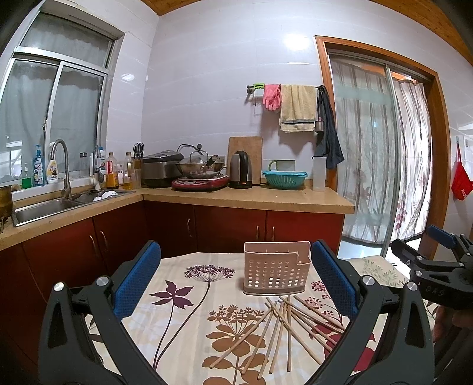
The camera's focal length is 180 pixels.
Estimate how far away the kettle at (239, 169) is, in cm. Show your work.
True size ≈ 13.6 cm
Edge pixels: (229, 169), (251, 169)
Size in the image = 251 - 229 = 22 px
Depth = focal length × true size / size in the image = 180 × 13.6 / 22 = 111.3 cm
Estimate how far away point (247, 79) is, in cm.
125.9
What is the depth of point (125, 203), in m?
0.842
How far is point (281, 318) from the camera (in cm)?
35.6
